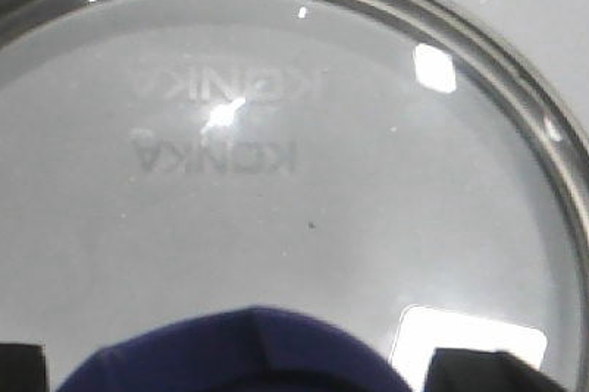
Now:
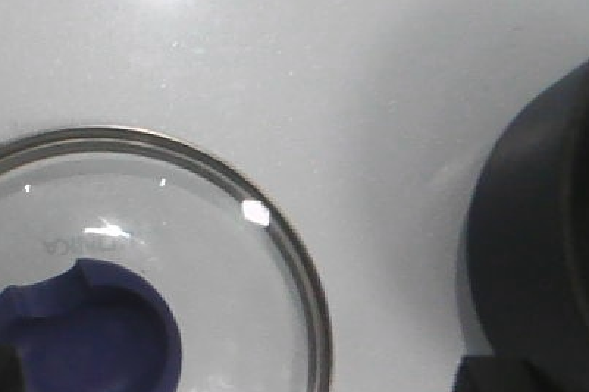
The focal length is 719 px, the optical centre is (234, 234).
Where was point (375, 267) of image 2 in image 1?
out of view
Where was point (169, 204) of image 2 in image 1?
[366, 99]
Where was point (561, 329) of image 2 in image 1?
out of view
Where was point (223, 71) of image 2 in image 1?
out of view
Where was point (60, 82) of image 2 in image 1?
out of view
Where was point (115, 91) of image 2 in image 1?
out of view
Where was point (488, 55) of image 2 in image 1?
out of view
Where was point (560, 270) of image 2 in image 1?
out of view
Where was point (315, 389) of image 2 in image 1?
out of view
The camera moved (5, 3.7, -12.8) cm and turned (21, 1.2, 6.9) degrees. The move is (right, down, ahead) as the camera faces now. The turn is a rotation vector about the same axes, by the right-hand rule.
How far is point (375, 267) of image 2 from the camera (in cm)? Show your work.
In image 1: out of view, so can't triangulate
Depth ≈ 28.3 cm
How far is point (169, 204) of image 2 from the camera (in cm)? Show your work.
In image 1: (366, 99)
Lens distortion: small
Corrected for the turn = (366, 99) rotated by (-21, -1.2, -6.9) degrees = (349, 351)
Disparity in x = 349 - 169 = 180 px
Pixels from centre = 349 - 234 = 115 px
Depth = (focal length × move right - pixels from centre × move ahead) / disparity = (719 × 5 - 115 × (-12.8)) / 180 = (3595 - (-1472)) / 180 = 5067 / 180 = 28.1 cm
